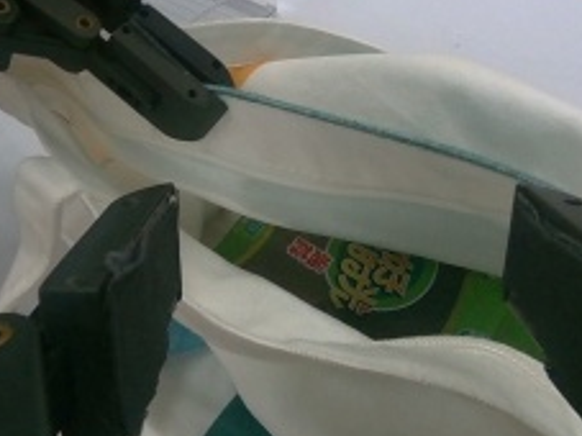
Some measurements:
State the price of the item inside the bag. I can't tell its price from the photo.
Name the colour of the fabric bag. Off-white
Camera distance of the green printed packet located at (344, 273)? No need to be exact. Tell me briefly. Somewhere near 25 centimetres.
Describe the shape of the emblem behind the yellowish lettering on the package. Roughly round
